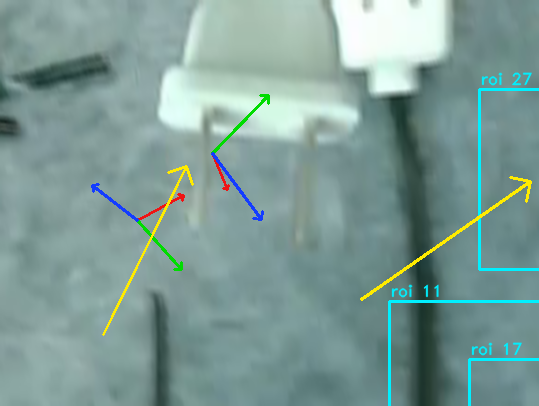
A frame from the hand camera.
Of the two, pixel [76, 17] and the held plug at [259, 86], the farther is pixel [76, 17].
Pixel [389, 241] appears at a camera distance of 233 millimeters.
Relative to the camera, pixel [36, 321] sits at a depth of 243 millimeters.
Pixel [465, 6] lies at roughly 228 millimeters from the camera.
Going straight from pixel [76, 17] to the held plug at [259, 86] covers 136 millimeters.
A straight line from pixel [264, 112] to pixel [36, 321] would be 149 millimeters long.
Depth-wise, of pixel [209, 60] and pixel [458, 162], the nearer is pixel [209, 60].
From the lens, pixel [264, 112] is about 118 millimeters away.
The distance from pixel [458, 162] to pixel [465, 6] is 42 millimeters.
